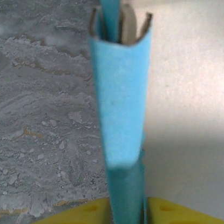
What's the fingertip-to-target distance if the target is the paper box at <122, 107>?
A. 0.06 meters
B. 0.10 meters
C. 0.03 meters
A
